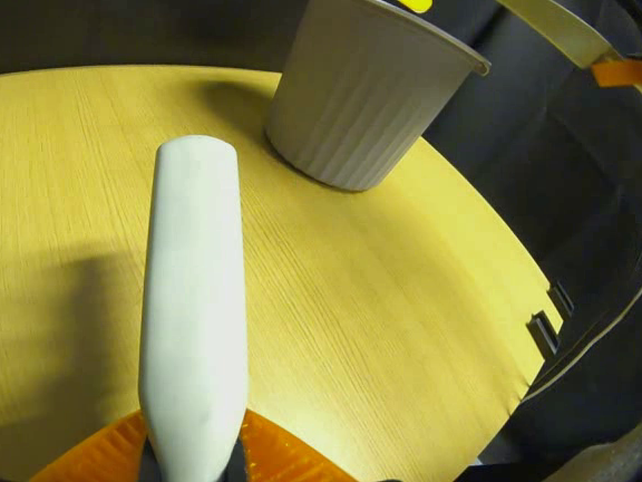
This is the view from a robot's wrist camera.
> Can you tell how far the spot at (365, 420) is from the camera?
259 mm
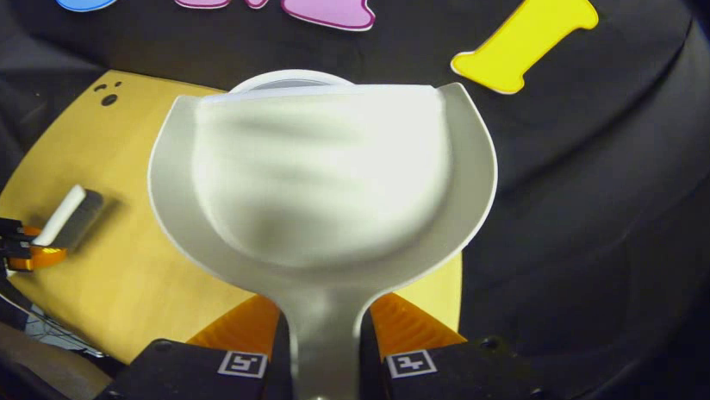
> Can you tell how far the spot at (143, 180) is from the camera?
436 mm
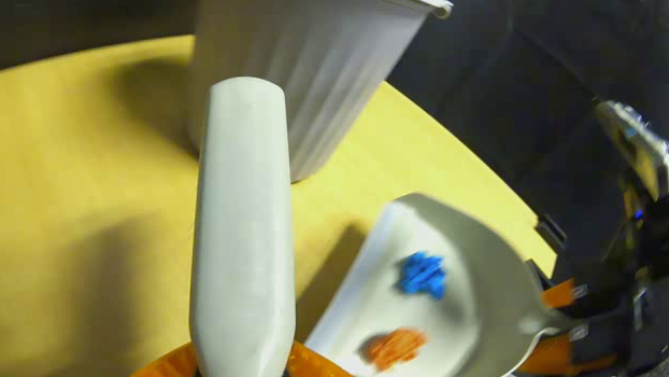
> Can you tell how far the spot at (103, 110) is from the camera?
318 mm
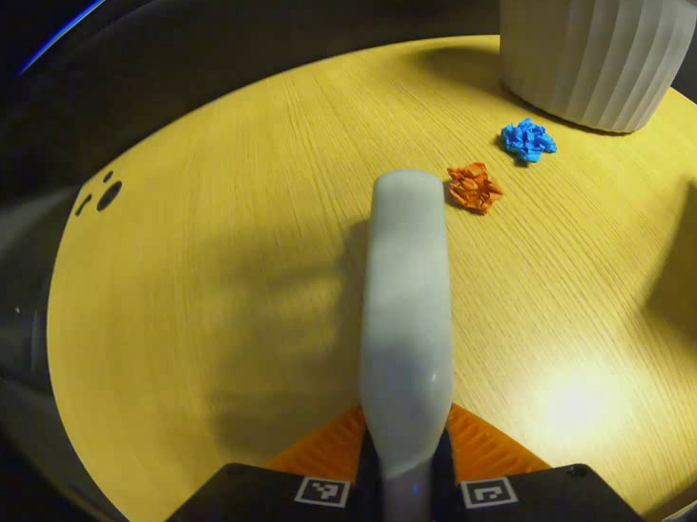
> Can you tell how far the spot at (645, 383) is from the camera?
103 mm
